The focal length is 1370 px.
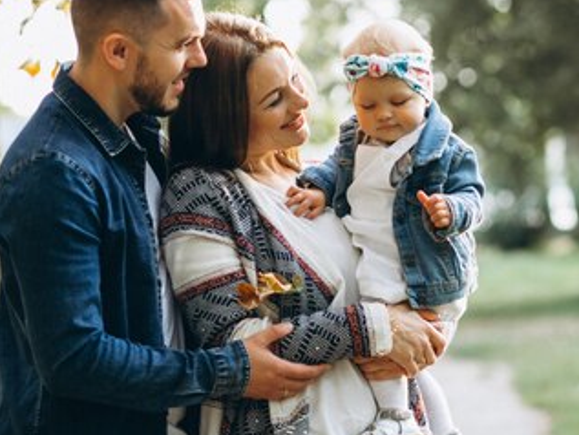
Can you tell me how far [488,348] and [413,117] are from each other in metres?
12.4

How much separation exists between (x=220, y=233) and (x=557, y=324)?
49.0 feet

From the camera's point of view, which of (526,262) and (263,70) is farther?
(526,262)

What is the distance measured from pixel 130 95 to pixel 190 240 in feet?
1.14

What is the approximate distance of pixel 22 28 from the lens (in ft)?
15.4

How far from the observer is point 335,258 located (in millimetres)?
3217

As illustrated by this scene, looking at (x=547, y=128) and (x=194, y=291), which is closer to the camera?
(x=194, y=291)

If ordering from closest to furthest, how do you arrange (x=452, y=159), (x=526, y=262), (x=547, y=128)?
(x=452, y=159) → (x=547, y=128) → (x=526, y=262)

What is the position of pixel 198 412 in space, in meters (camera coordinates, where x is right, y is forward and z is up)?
(-0.21, 3.15, -0.45)

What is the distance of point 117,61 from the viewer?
2961mm

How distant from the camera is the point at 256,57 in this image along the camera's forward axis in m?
3.22

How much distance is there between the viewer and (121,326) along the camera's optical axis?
2.91 m

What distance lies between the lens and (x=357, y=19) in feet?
69.3

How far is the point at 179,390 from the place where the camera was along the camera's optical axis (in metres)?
2.85

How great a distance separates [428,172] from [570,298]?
18.1 meters

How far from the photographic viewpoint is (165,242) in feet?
10.1

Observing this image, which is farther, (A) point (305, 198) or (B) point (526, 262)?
(B) point (526, 262)

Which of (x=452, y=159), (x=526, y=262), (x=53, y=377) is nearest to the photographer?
(x=53, y=377)

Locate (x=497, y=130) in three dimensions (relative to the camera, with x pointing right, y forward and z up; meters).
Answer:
(3.00, 19.63, 1.25)

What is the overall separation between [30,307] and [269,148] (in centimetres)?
77

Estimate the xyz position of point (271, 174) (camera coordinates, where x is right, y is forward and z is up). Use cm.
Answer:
(-4, 336, 11)

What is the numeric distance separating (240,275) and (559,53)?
53.3 ft

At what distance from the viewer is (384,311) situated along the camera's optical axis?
304 cm
